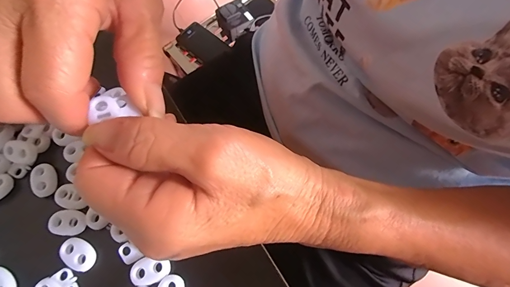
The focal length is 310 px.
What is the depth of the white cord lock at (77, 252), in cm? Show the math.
Opposite edges: (62, 244), (93, 264)
Real size ≈ 2.2 cm
Size in the image = √((93 − 62)² + (264 − 244)²) = 37 px
Distance = focal length × real size / size in the image = 310 × 2.2 / 37 = 18.4 cm
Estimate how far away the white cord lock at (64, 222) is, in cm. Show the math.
Opposite edges: (47, 223), (86, 223)
Real size ≈ 2.4 cm
Size in the image = 86 − 47 = 39 px
Distance = focal length × real size / size in the image = 310 × 2.4 / 39 = 19.1 cm
